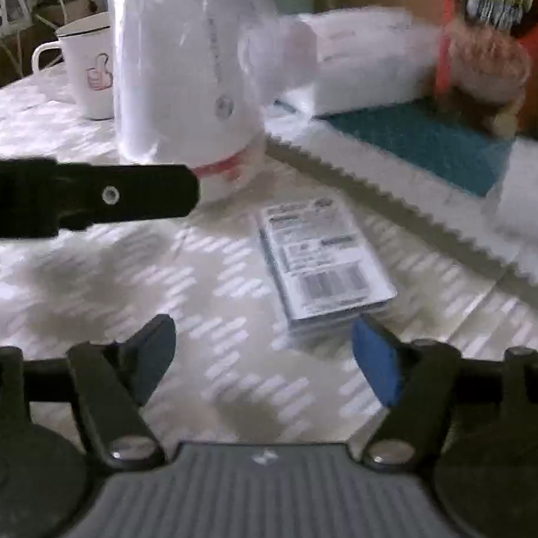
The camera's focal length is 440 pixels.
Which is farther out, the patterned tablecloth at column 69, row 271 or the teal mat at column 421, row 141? the teal mat
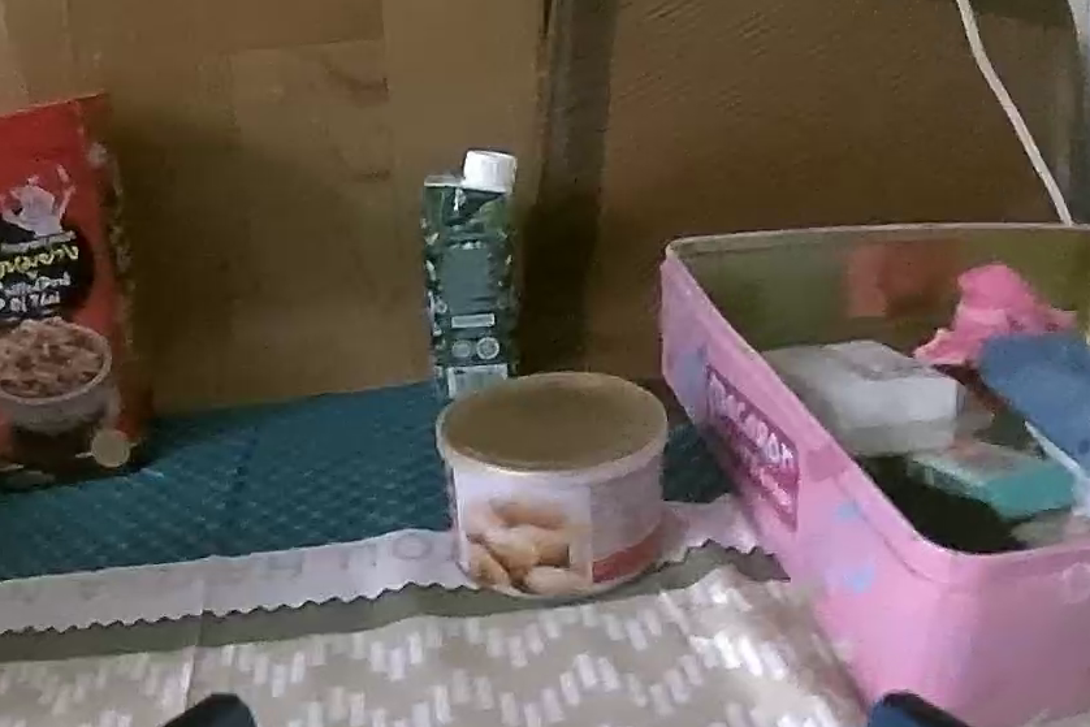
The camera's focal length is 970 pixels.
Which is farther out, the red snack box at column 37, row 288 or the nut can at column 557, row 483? the red snack box
